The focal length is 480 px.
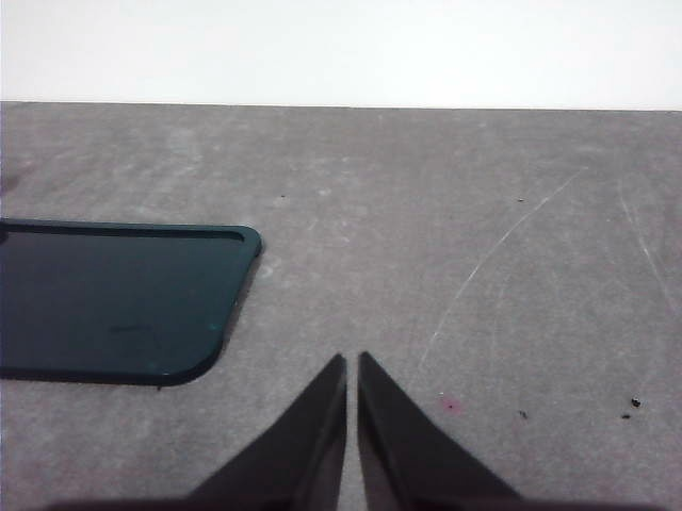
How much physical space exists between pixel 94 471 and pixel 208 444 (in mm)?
51

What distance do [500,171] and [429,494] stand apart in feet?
1.566

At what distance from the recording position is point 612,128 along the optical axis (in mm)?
611

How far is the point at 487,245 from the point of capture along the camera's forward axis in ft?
1.269

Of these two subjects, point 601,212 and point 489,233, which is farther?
point 601,212

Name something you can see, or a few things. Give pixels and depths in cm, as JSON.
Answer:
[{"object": "dark tray", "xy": [106, 299], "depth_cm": 32.4}]

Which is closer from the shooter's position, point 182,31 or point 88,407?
point 88,407

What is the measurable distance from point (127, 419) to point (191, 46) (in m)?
0.551

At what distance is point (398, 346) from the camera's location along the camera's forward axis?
0.956ft

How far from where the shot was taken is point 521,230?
0.406 m

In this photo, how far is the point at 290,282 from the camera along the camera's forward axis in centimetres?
34.5

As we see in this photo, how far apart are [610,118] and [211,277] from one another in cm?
57.1

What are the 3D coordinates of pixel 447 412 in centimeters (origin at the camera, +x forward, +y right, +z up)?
(25.1, 5.1, -8.3)

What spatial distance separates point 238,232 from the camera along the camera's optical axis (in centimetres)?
39.0

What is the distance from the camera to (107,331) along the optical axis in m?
0.297

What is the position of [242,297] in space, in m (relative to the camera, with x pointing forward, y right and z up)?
(0.330, -0.074, -0.030)

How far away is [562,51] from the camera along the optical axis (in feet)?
2.048

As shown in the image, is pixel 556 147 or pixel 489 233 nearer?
pixel 489 233
